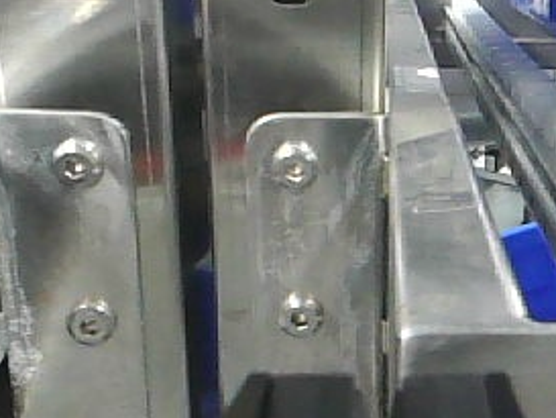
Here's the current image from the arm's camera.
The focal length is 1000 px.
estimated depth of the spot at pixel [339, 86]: 275 millimeters
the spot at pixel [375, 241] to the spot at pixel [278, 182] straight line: 33 millimeters
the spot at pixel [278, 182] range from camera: 286 millimeters
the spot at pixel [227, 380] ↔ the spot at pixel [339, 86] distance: 95 millimeters
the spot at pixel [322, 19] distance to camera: 268 millimeters
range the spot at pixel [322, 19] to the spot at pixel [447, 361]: 149 millimeters
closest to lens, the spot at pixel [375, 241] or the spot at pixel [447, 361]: The spot at pixel [447, 361]
